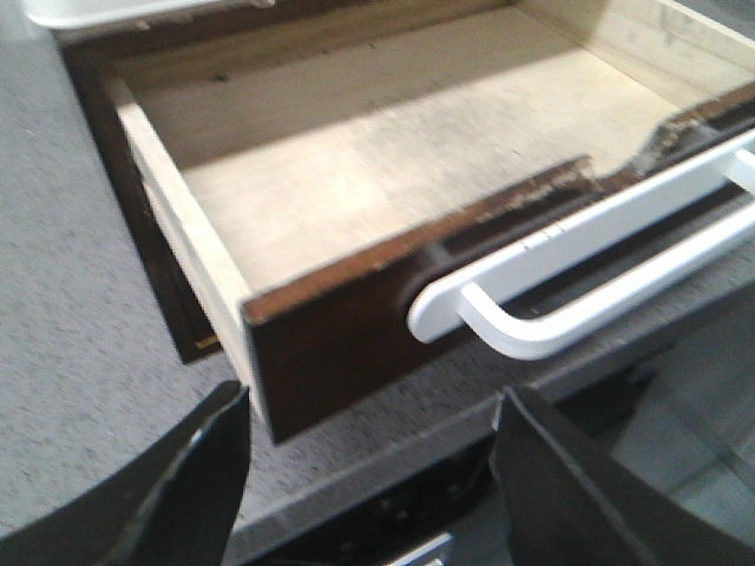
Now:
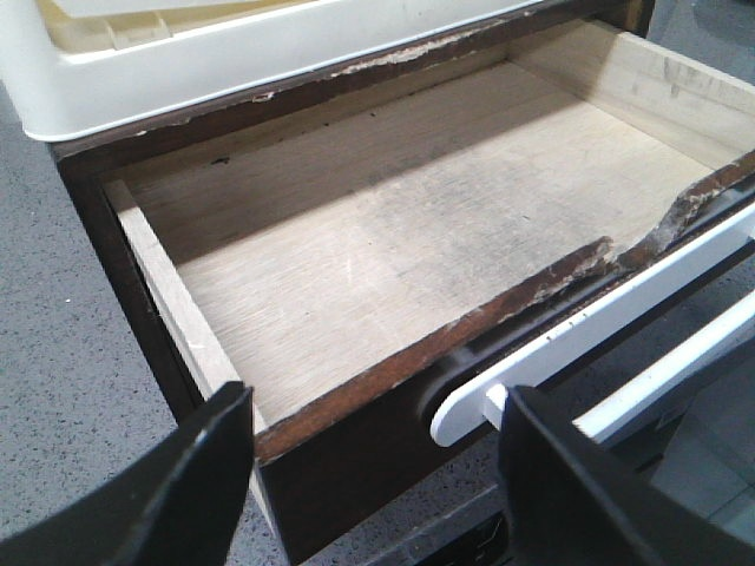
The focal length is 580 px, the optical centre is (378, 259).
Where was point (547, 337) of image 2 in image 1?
[525, 246]
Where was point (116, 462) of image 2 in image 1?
[110, 369]
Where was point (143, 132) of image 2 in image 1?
[146, 26]
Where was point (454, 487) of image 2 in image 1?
[431, 410]
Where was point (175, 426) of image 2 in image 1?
[168, 340]
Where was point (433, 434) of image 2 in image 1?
[412, 327]
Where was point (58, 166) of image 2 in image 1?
[61, 54]
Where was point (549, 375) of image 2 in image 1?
[524, 288]
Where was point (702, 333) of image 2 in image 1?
[668, 250]
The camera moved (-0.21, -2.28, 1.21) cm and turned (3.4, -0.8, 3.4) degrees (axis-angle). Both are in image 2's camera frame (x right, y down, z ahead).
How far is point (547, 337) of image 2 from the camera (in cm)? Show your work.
Match in image 1: (525, 246)
Lens distortion: small
With the camera's turn undone = (525, 246) rotated by (-3.4, 0.8, -3.4) degrees = (534, 271)
Parallax in y = 271 - 337 = -66 px
Pixels from centre = 271 - 259 = 12 px
Depth = (focal length × move down - pixels from centre × move ahead) / parallax = (580 × (-2.28) - 12 × 1.21) / (-66) = (-1322.4 - 14.52) / (-66) = -1336.92 / (-66) = 20.3 cm
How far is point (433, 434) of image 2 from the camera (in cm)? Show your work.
Match in image 1: (412, 327)
Lens distortion: small
With the camera's turn undone = (412, 327) rotated by (-3.4, 0.8, -3.4) degrees = (426, 360)
Parallax in y = 360 - 434 = -74 px
Pixels from centre = 360 - 259 = 101 px
Depth = (focal length × move down - pixels from centre × move ahead) / parallax = (580 × (-2.28) - 101 × 1.21) / (-74) = (-1322.4 - 122.21) / (-74) = -1444.61 / (-74) = 19.5 cm
